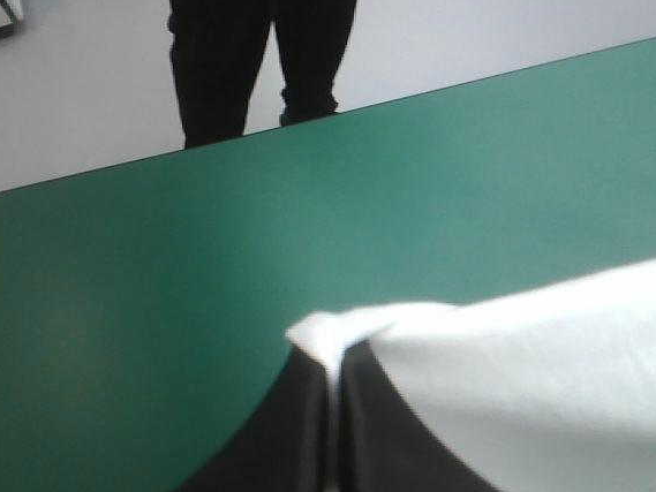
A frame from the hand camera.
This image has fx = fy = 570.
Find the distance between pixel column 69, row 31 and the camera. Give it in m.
1.69 metres
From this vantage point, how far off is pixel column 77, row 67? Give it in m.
1.62 metres
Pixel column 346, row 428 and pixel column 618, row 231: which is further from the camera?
pixel column 618, row 231
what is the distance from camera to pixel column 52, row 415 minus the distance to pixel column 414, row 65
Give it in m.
-1.14 metres
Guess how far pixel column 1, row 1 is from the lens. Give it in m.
1.55 metres
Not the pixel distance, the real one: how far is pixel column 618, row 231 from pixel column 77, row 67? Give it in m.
1.55 metres
